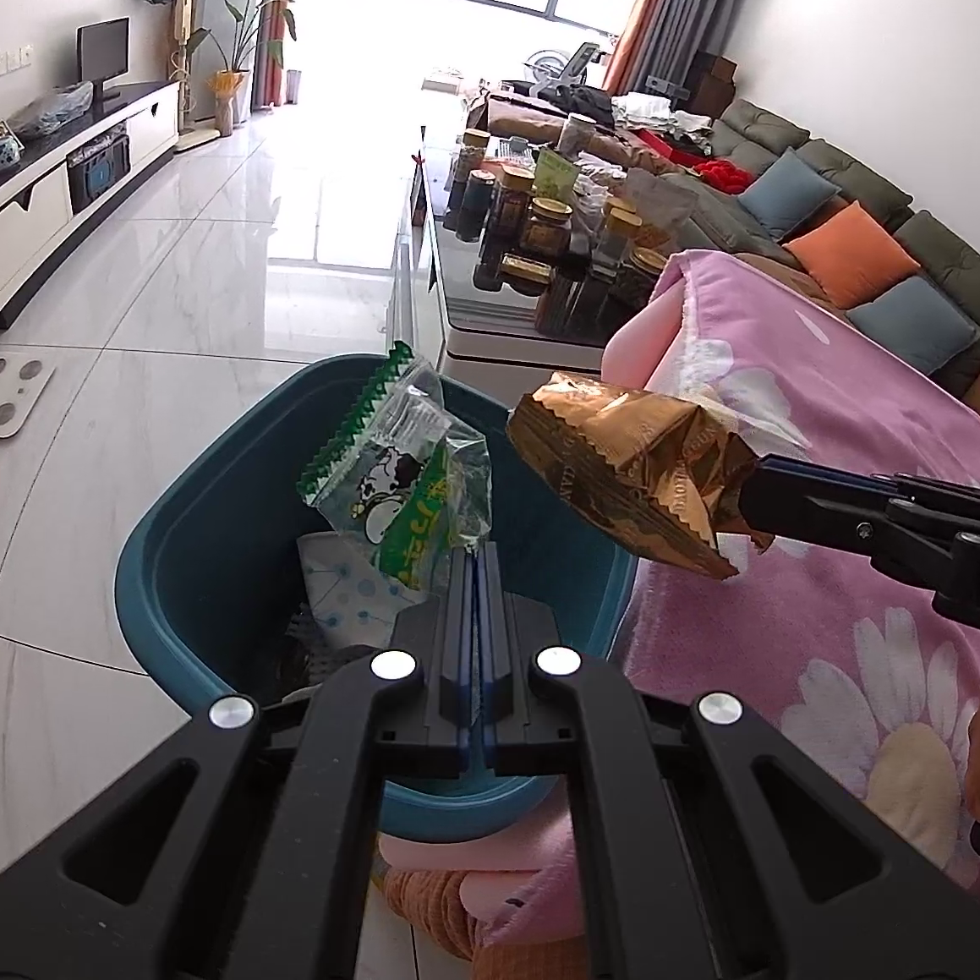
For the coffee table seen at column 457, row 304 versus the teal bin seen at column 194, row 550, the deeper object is the coffee table.
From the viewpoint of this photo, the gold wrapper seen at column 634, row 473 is 12 centimeters away.
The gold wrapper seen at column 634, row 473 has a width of 4 centimeters.
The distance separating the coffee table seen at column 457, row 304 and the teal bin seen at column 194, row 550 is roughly 71 centimeters.
